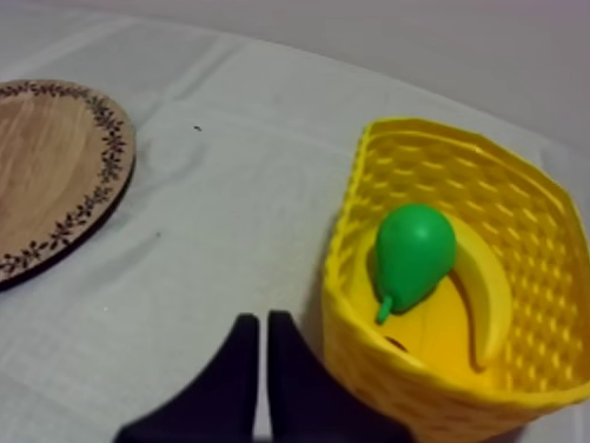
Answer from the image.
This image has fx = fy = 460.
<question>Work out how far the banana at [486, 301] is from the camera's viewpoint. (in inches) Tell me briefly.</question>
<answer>About 12.7 inches.</answer>
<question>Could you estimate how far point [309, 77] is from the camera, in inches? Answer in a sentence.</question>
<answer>It's about 22.4 inches away.</answer>
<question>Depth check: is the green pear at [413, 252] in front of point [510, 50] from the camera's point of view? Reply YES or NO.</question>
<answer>YES</answer>
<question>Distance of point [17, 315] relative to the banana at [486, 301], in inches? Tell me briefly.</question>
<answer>~13.4 inches</answer>
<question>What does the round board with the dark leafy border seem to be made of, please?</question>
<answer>Wood, by the look of it</answer>
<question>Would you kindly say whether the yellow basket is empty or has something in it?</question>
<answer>The yellow basket has something in it.</answer>
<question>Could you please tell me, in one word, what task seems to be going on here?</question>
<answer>Pick-and-place</answer>
